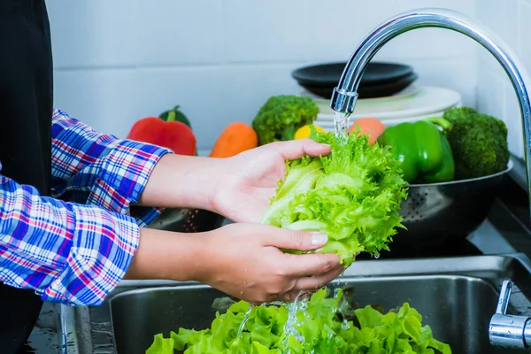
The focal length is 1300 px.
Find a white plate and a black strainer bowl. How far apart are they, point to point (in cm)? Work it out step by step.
White plate: at (399, 105), depth ≈ 216.2 cm
Black strainer bowl: at (446, 211), depth ≈ 186.6 cm
Offset in the image plane ≈ 17.2 cm
Depth offset = 216.2 - 186.6 = 29.6 cm
Distance = √(offset in the image plane² + depth offset²) = √(17.2² + 29.6²) = 34.2 cm
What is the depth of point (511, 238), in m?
1.92
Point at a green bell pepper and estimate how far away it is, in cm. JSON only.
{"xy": [421, 150], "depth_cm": 188.2}
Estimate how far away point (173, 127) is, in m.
2.11
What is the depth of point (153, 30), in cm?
240.5
